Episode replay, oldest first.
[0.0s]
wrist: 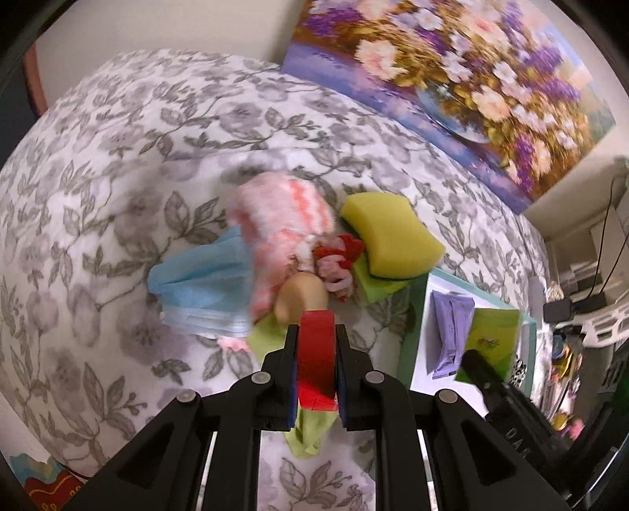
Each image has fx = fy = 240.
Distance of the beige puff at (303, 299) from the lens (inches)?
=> 7.0 in
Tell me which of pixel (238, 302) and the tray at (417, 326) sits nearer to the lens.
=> pixel (238, 302)
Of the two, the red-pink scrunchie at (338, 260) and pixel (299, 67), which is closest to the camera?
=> the red-pink scrunchie at (338, 260)
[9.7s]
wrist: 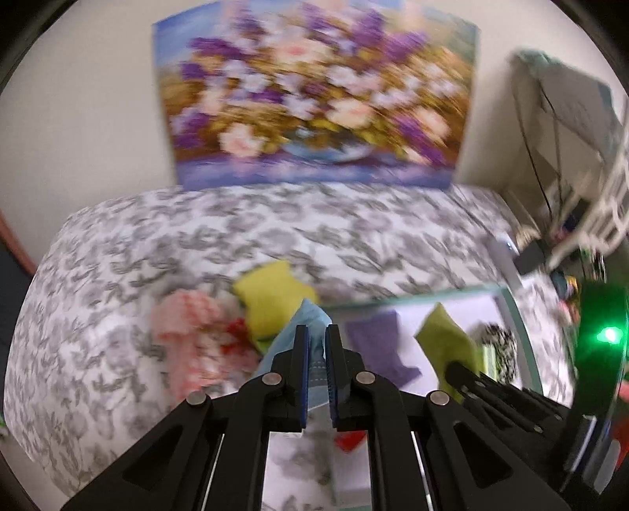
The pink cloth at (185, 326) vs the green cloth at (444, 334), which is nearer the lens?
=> the green cloth
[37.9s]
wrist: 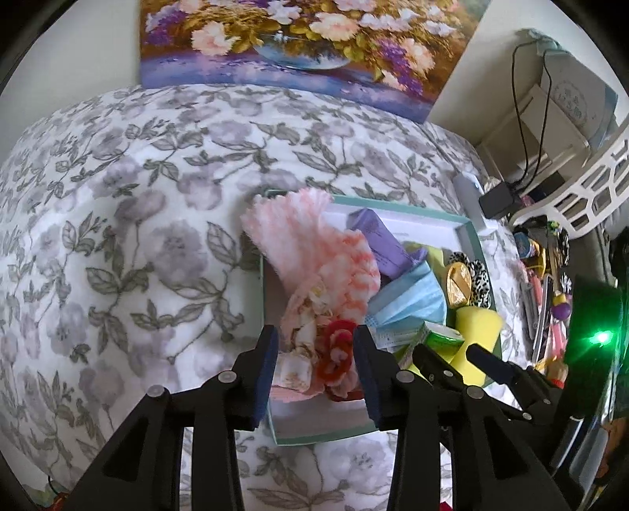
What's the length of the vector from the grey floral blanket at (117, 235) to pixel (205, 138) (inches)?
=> 6.6 in
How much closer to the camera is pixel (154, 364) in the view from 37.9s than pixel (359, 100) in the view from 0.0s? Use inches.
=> 6.8 in
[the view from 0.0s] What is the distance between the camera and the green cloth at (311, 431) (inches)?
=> 6.7 in
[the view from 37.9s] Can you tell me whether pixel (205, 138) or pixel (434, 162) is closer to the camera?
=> pixel (205, 138)
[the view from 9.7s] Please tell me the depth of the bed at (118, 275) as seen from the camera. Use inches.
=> 13.0 in
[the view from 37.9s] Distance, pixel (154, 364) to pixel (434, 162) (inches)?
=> 20.1 in
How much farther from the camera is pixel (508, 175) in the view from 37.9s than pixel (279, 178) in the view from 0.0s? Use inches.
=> 16.0 in
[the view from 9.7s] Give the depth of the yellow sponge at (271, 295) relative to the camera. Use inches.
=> 10.1 in
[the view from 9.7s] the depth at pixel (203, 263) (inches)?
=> 13.2 in
